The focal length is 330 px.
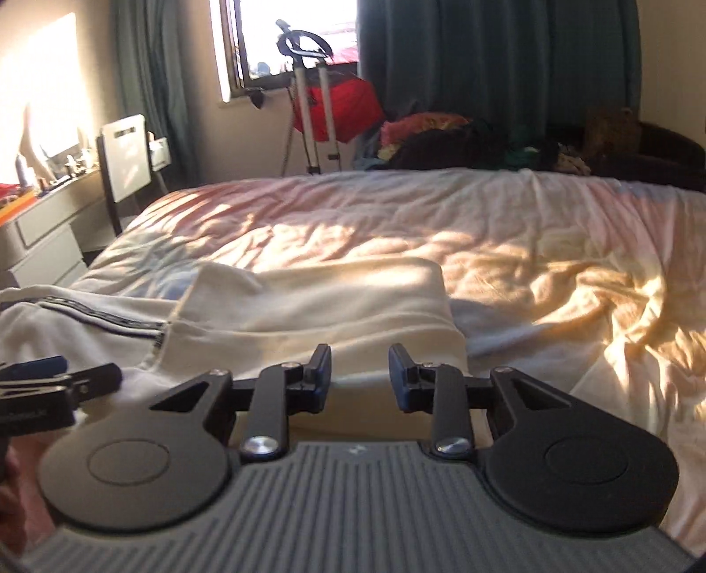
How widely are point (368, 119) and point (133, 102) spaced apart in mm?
1494

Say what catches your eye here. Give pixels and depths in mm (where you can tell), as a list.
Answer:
- cream garment (353, 305)
- rumpled bed (507, 246): 395 mm

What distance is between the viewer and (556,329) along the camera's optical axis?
267 mm

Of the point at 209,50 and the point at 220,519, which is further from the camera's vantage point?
the point at 209,50

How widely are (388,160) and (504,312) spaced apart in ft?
3.242

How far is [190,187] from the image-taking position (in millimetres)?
1731

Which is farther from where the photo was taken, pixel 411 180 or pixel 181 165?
pixel 181 165

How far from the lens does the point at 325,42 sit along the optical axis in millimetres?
1029

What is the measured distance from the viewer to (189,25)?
4.226ft

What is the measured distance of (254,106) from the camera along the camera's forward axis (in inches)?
62.20

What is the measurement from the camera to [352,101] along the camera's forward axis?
3.837ft

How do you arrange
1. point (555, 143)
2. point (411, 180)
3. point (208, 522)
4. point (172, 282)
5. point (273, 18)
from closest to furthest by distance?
point (208, 522) → point (172, 282) → point (411, 180) → point (555, 143) → point (273, 18)

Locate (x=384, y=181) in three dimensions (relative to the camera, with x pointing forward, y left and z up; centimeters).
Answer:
(60.1, -4.6, 17.9)

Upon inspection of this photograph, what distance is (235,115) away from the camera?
1.598 m

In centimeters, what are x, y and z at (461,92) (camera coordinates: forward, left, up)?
(130.3, -47.0, 85.4)

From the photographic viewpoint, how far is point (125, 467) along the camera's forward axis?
43 mm

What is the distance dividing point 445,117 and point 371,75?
15.60 inches

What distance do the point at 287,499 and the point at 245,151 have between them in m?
1.906
